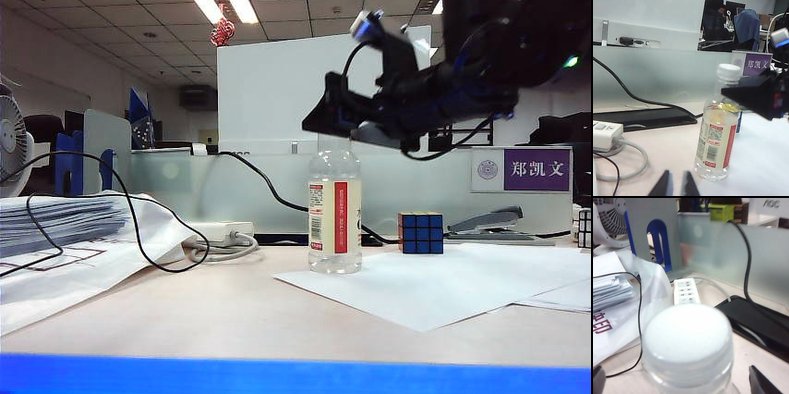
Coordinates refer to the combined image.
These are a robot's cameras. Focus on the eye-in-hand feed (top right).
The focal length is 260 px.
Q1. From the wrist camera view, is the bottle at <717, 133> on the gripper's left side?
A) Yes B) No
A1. B

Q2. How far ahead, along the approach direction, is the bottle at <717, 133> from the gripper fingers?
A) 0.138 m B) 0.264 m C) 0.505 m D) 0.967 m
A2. B

